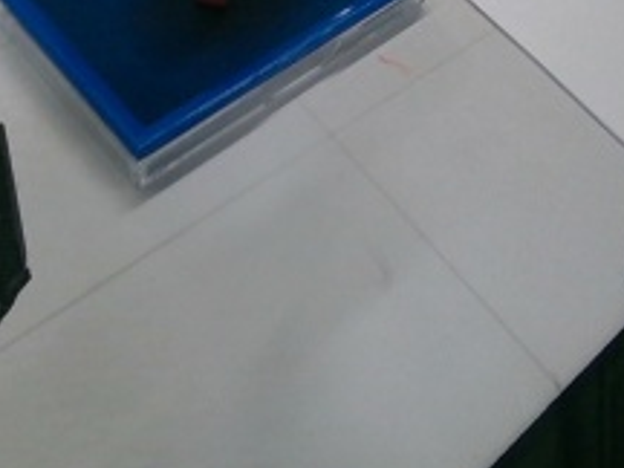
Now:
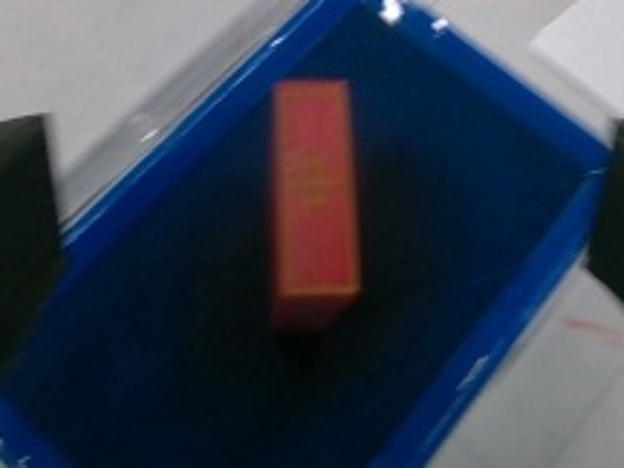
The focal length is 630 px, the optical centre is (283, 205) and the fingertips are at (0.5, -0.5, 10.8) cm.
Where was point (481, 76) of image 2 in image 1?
out of view
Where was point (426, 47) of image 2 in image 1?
out of view
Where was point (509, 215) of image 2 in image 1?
out of view
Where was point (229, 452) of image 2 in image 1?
[160, 51]
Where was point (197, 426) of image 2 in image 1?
[144, 37]
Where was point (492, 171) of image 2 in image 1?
out of view
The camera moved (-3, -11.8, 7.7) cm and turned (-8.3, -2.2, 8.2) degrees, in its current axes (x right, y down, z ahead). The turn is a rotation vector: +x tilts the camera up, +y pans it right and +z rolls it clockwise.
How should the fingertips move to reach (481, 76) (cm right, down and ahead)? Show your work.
In image 1: out of view, so can't triangulate
Depth by eye ~ 14.4 cm
Right of the camera = (x - centre x) * depth / focal length = (481 - 283) * 14.4 / 630 = 4.5 cm
Down from the camera = (y - centre y) * depth / focal length = (76 - 205) * 14.4 / 630 = -2.9 cm
From the fingertips = (right, down, depth) - fingertips = (4.5, -2.9, 14.4) - (0.5, -0.5, 10.8) = (4.0, -2.4, 3.6) cm
Is that point where the fingertips would close? no
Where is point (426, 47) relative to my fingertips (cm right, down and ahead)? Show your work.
In image 1: out of view, so can't triangulate
Depth by eye ~ 14.7 cm
Right of the camera = (x - centre x) * depth / focal length = (426 - 283) * 14.7 / 630 = 3.3 cm
Down from the camera = (y - centre y) * depth / focal length = (47 - 205) * 14.7 / 630 = -3.7 cm
From the fingertips = (right, down, depth) - fingertips = (3.3, -3.7, 14.7) - (0.5, -0.5, 10.8) = (2.8, -3.2, 3.9) cm
Is that point where the fingertips would close? no
